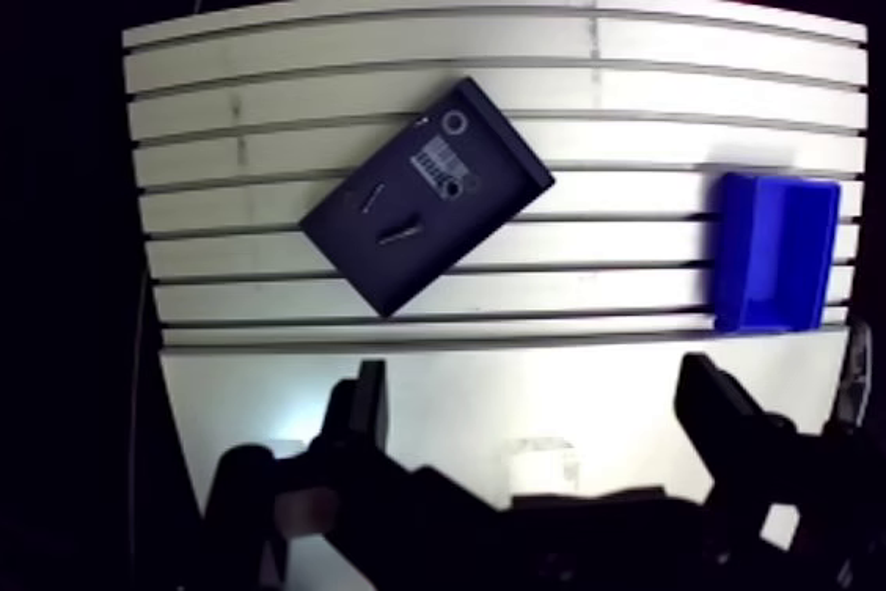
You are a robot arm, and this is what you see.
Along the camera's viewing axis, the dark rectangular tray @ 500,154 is 21.7 in out.
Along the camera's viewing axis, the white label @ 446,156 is 21.7 in out.
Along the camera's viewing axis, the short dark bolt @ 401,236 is 22.4 in out.
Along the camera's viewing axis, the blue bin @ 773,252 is 22.5 in out.
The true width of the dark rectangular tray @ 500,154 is 5.0 in.
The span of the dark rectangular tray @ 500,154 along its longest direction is 8.5 in.
